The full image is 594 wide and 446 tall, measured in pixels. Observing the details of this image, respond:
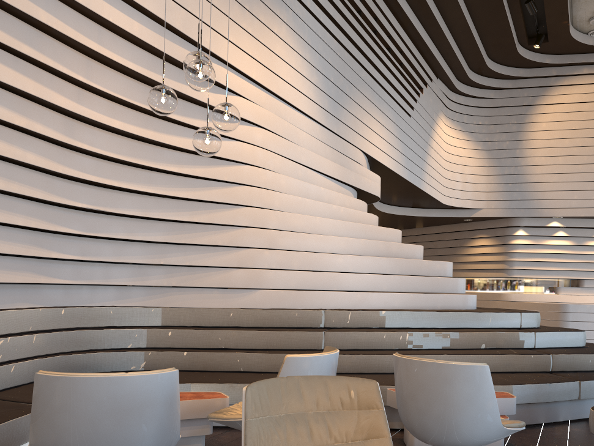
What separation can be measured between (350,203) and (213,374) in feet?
9.05

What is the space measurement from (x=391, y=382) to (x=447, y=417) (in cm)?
159

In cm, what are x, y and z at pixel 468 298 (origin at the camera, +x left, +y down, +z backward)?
(-186, 81, -578)

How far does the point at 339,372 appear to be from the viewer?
448cm

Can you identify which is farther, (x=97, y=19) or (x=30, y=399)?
(x=97, y=19)

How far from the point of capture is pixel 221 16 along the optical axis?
4418 millimetres

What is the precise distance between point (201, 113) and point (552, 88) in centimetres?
960

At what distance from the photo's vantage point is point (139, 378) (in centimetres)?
204

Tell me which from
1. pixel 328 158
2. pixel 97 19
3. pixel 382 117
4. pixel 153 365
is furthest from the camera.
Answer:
pixel 382 117

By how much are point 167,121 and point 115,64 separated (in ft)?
2.05

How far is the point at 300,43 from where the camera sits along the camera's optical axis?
221 inches

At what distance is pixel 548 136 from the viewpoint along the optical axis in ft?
37.8

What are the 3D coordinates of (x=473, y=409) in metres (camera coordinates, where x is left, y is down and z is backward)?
(-0.88, 0.92, -2.59)

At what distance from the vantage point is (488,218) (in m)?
11.8

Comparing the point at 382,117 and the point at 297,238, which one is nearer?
the point at 297,238

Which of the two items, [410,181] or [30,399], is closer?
[30,399]

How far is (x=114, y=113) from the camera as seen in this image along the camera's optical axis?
3.79 m

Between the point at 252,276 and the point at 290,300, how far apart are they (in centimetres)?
42

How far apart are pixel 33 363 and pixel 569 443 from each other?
13.0 feet

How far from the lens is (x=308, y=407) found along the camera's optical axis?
2010mm

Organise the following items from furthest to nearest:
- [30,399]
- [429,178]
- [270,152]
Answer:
[429,178] → [270,152] → [30,399]

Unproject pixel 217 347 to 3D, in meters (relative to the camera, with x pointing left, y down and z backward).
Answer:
(0.68, 1.06, -4.50)

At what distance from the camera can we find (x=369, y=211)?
1137cm
